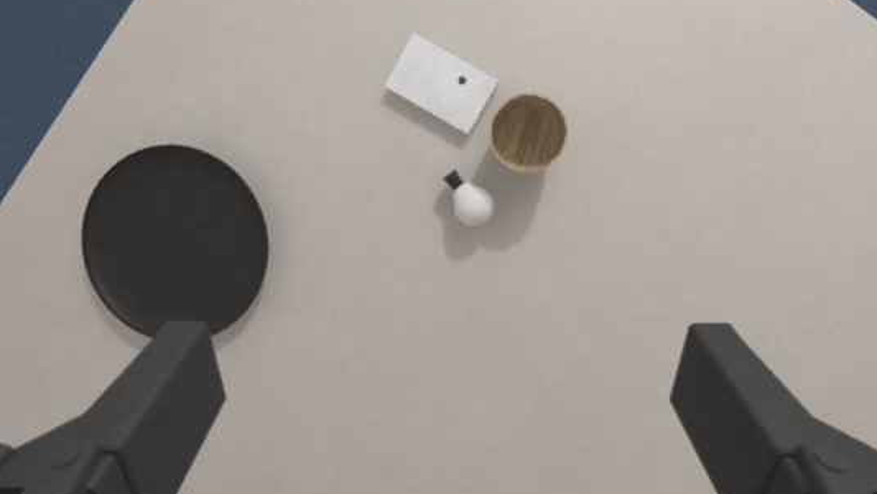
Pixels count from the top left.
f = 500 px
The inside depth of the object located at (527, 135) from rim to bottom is 3.9 centimeters.
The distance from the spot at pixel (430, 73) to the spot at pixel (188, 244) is 24.8 centimeters.
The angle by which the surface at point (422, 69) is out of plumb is 90 degrees.
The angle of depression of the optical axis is 80 degrees.
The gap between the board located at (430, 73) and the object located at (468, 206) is 2.8 centimeters.
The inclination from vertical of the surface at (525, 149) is 90 degrees.
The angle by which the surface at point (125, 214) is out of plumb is 90 degrees.
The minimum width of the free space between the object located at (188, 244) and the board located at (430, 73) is 13.6 centimeters.
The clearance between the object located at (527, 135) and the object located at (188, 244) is 19.2 centimeters.
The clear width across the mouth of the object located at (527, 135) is 5.1 centimeters.
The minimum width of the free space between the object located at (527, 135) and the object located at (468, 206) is 2.5 centimeters.
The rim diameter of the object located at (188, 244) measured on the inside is 16.2 centimeters.
